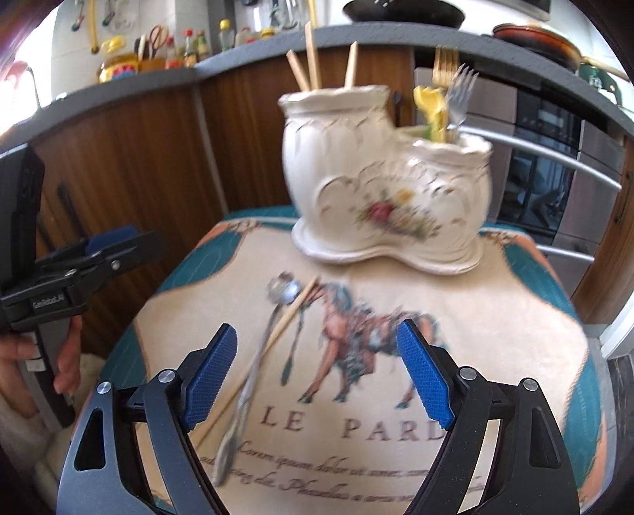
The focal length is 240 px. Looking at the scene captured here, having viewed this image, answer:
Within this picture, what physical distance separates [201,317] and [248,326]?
0.153 ft

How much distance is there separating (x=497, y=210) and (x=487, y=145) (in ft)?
1.23

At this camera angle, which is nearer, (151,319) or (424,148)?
(424,148)

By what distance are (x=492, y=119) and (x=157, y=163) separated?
0.66 m

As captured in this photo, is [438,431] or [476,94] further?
[476,94]

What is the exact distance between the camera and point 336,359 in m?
0.15

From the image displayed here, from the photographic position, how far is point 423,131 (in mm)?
178

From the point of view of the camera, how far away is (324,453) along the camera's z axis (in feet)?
0.34

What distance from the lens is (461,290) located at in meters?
0.18

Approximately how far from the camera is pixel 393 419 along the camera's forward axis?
0.12m

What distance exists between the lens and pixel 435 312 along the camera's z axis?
0.564ft

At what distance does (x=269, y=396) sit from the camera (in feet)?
0.45

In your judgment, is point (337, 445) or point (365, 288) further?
point (365, 288)

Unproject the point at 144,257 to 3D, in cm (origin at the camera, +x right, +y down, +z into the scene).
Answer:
(-10.4, -0.3, 12.0)

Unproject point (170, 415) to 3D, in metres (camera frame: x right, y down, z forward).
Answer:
(-0.041, 0.043, 0.050)

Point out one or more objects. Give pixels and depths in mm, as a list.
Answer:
- white holder (380, 190): 165 mm
- single chopstick (277, 333): 176 mm
- spoon (247, 393): 138 mm
- silver fork (462, 93): 153 mm

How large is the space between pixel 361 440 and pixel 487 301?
15.0 cm

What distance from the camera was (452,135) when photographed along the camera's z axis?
0.17 metres
